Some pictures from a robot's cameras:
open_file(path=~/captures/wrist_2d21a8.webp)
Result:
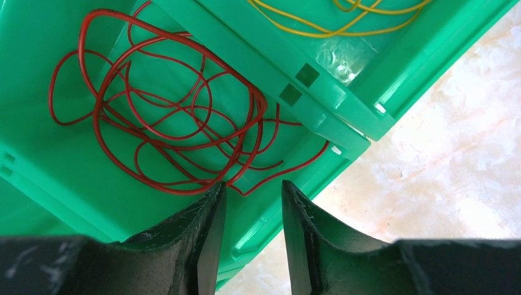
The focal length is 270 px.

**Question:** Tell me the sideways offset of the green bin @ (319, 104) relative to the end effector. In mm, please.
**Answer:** right: 26

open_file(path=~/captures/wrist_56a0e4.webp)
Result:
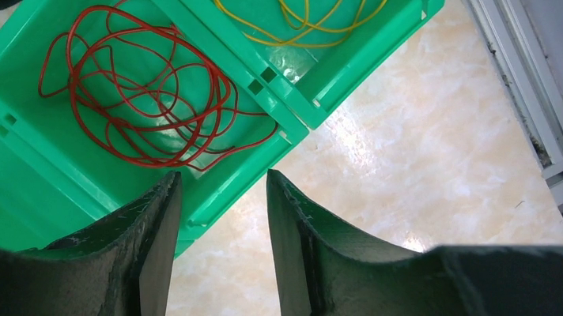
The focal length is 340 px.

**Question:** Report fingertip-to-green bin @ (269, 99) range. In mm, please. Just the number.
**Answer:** 62

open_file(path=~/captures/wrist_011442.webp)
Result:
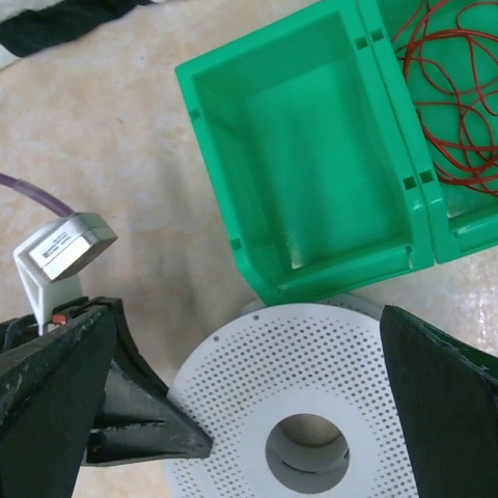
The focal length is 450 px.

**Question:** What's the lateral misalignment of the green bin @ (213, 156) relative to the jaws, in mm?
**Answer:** left: 24

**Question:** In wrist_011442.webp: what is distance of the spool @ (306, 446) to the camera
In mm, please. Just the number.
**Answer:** 341

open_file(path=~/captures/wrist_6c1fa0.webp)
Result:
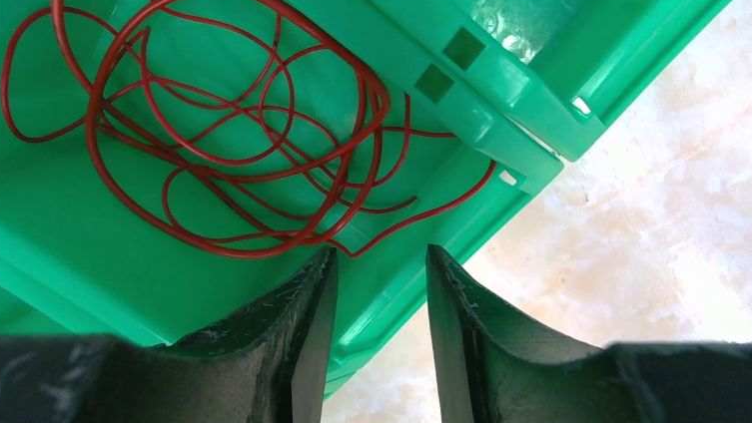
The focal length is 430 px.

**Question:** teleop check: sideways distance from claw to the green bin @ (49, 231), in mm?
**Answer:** left: 102

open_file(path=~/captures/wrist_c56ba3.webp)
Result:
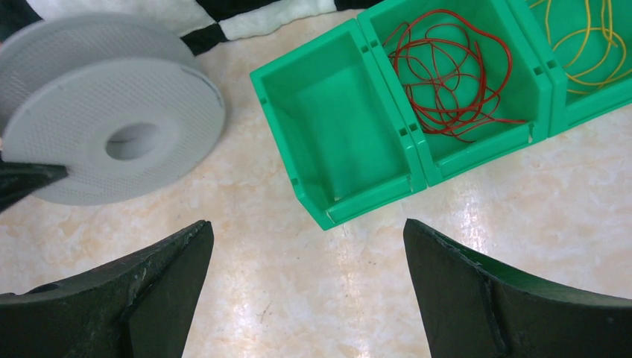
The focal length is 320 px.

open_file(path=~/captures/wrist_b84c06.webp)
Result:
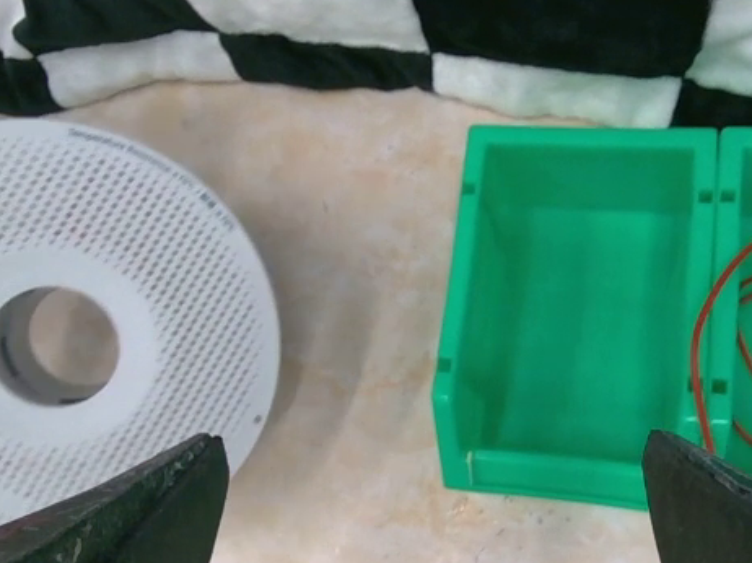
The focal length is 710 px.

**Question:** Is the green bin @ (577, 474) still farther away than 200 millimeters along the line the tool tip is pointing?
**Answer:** no

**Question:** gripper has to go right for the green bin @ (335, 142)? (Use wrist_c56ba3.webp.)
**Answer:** yes

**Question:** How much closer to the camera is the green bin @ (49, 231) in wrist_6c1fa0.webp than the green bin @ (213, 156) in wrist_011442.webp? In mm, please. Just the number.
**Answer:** 152

